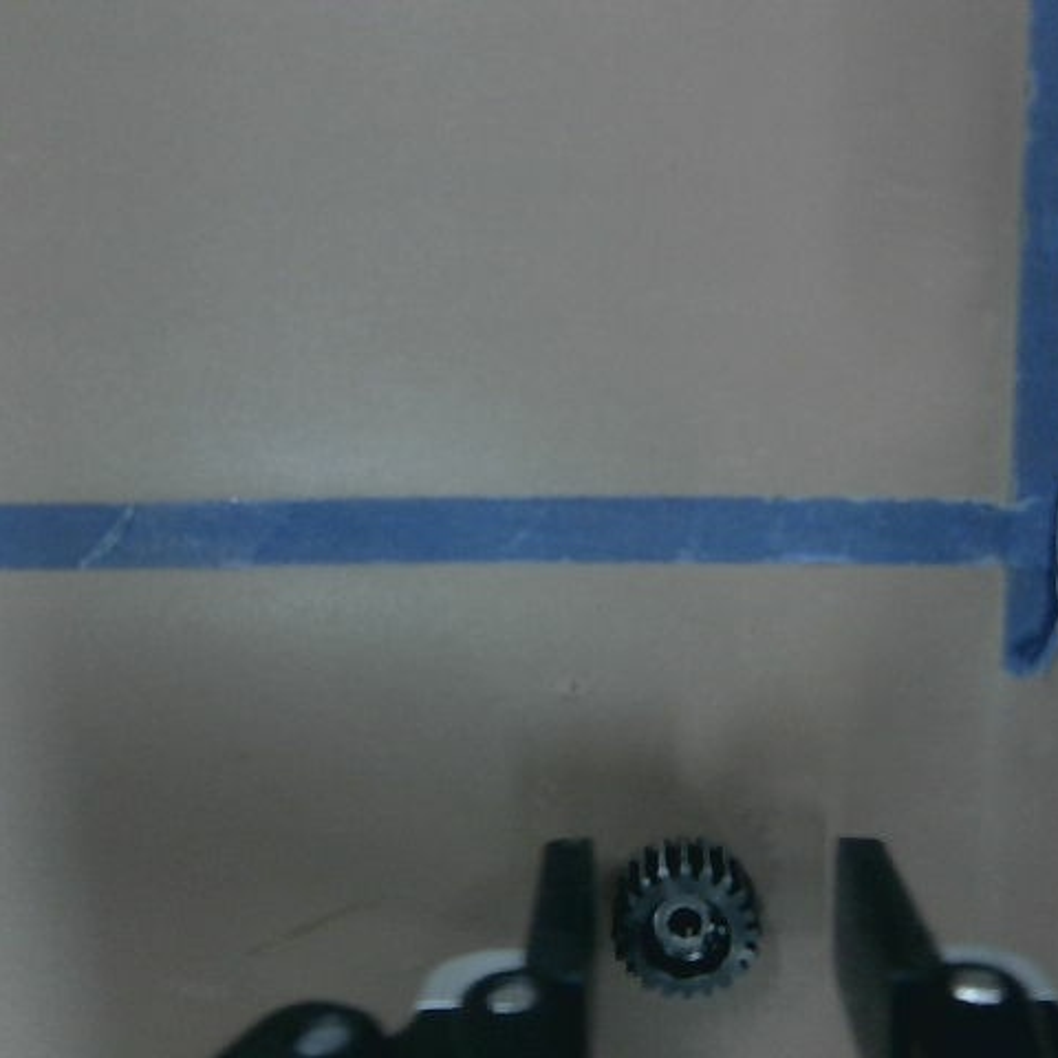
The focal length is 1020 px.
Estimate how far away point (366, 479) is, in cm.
15.3
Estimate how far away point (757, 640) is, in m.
0.15
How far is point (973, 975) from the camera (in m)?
0.11
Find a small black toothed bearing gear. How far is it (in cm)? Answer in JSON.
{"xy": [684, 904], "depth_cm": 15.4}
